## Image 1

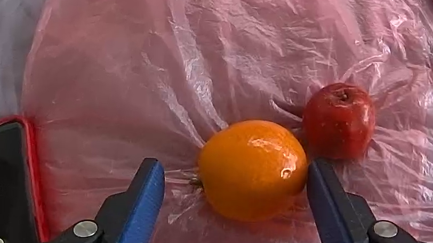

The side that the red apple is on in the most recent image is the right.
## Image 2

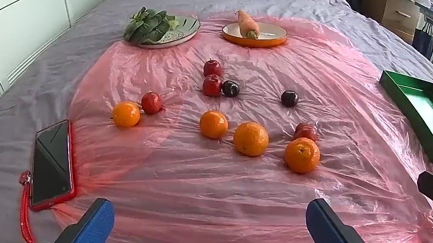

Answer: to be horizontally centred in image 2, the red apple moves right.
